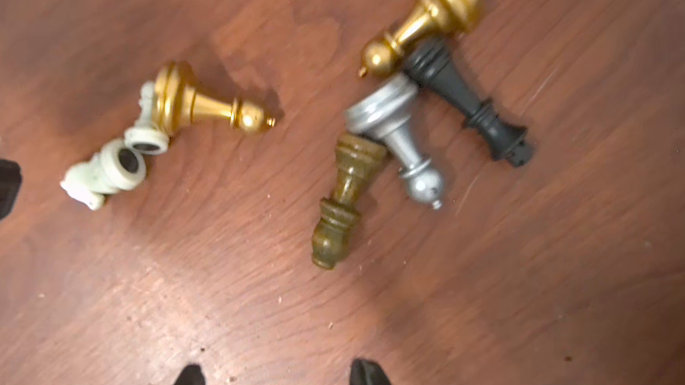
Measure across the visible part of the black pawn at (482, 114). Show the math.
True span ~ 4.9 cm
Edges: (416, 47), (528, 160)
Apparent span = sqrt((528 - 416)**2 + (160 - 47)**2) = 159 px
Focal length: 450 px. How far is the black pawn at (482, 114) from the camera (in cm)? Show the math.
Depth = focal length * true span / apparent span = 450 * 4.9 / 159 = 13.9 cm
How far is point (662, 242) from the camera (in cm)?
14.1
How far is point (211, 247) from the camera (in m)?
0.165
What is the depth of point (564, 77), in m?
0.152
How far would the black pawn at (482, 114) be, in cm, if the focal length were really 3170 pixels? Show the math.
Depth = focal length * true span / apparent span = 3170 * 4.9 / 159 = 97.7 cm
